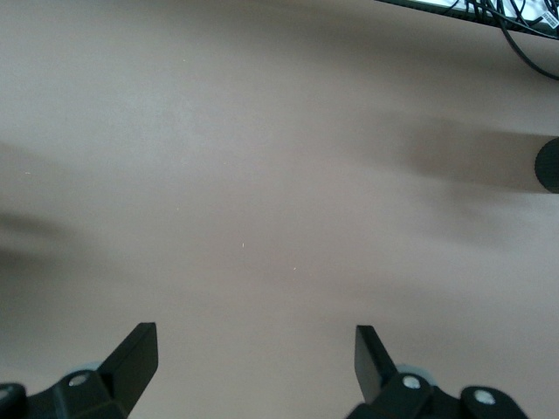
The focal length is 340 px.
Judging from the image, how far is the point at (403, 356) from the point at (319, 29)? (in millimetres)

580

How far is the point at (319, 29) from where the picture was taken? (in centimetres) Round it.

56

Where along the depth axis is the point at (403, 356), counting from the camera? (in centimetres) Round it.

59

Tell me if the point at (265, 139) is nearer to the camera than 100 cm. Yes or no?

yes

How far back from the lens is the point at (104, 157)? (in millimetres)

590

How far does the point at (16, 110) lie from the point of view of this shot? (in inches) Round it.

23

